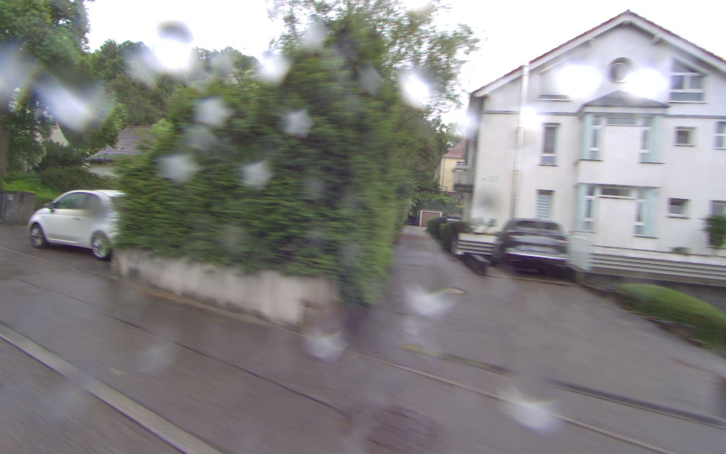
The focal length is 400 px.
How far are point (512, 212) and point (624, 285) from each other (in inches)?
302

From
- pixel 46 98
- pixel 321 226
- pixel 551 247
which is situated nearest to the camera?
pixel 321 226

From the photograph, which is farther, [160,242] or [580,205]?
[580,205]

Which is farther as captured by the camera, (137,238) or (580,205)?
(580,205)

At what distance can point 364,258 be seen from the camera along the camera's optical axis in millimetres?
6696

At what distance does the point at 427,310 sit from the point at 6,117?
754 inches

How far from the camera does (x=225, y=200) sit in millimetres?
6016

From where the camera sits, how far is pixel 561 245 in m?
10.6

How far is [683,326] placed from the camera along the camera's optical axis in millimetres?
7354

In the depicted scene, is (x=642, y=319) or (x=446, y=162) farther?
(x=446, y=162)

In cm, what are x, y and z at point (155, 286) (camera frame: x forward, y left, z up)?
(681, 353, -97)

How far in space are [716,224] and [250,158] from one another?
54.5 feet

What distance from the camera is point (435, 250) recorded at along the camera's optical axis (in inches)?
751

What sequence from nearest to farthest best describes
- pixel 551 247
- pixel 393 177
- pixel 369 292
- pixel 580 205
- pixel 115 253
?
pixel 369 292
pixel 115 253
pixel 393 177
pixel 551 247
pixel 580 205

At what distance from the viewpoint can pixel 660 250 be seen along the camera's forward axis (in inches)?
562

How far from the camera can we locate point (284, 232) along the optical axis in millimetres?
5446

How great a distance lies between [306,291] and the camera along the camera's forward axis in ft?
17.3

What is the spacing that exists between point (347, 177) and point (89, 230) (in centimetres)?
686

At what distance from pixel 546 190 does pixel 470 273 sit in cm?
798

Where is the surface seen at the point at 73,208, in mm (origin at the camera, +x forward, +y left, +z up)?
(9207, 6614, 401)

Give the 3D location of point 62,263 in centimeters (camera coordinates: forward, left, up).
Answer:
(827, 617, -73)

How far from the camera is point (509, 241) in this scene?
11023mm

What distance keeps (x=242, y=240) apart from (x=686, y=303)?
8775mm
